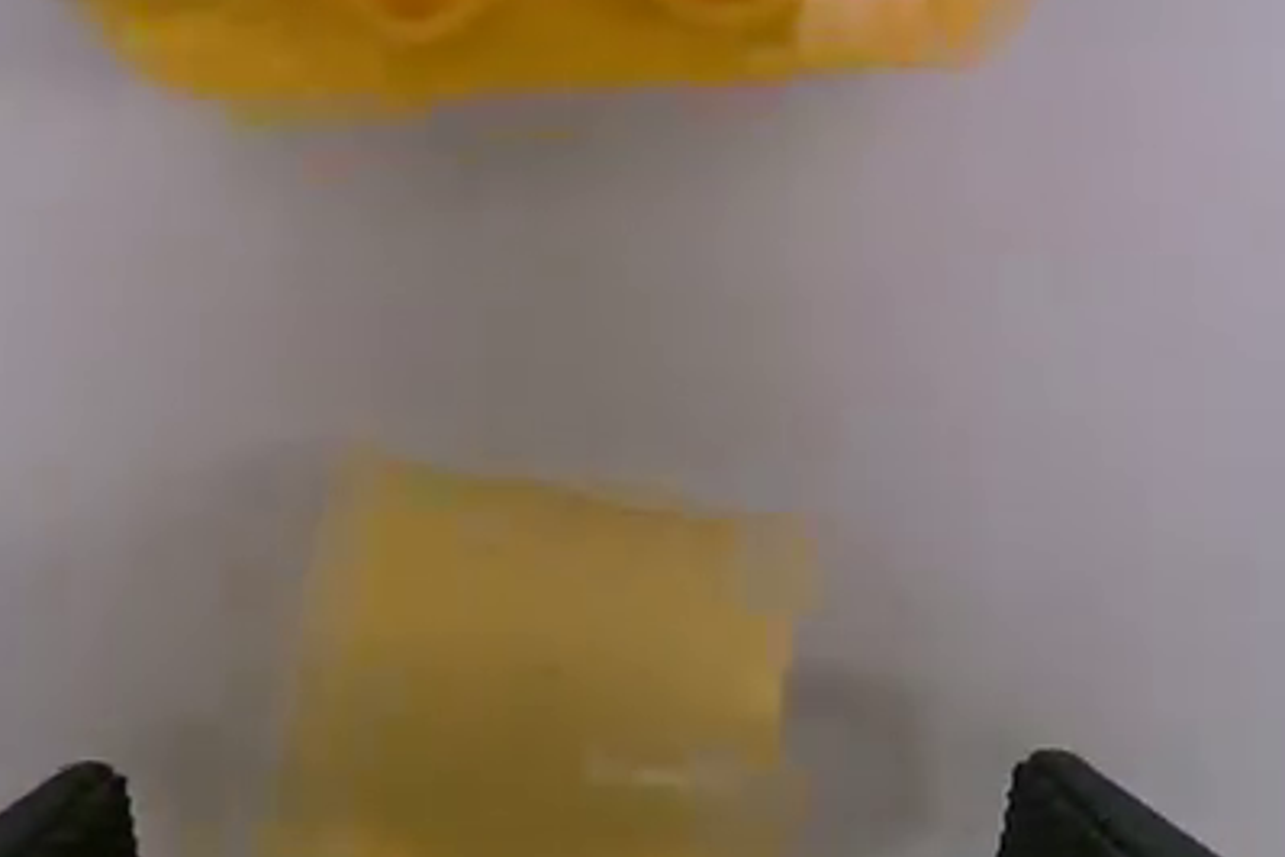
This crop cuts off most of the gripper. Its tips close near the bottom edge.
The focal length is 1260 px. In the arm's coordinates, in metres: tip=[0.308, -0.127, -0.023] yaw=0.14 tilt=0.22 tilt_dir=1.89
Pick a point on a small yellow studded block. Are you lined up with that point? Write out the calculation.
Small yellow studded block: at (539, 662)
Where the gripper would land: (568, 826)
Gap right in the image ≈ -0.002 m
Gap up in the image ≈ 0.013 m
Image right, in the arm's axes = (cos(yaw), sin(yaw)) = (cos(0.14), sin(0.14)) = (0.990, 0.140)
Image up, in the arm's axes = (-sin(yaw), cos(yaw)) = (-0.140, 0.990)
Move = gap right × image right + gap up × image up = -0.002 × (0.990, 0.140) + 0.013 × (-0.140, 0.990) = (-0.004, 0.013) m
Goal = tip + move = (0.308, -0.127) + (-0.004, 0.013) = (0.304, -0.114) m
Distance to move = √((-0.004)² + 0.013²) = 0.014 m
Lined up (within 0.02 m)? 0.014 < 0.02, so yes
